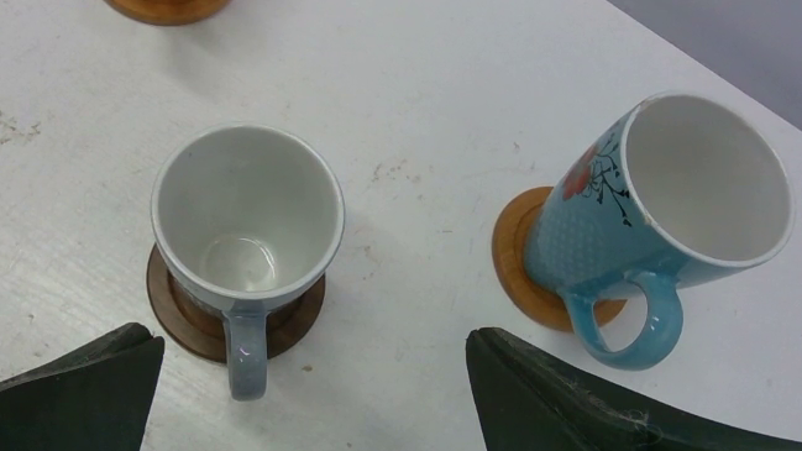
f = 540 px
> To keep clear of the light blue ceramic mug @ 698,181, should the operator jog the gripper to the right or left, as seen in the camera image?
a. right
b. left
b.
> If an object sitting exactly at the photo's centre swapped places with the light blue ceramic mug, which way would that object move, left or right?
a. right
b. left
a.
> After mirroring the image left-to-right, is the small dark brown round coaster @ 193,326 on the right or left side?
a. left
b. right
b.
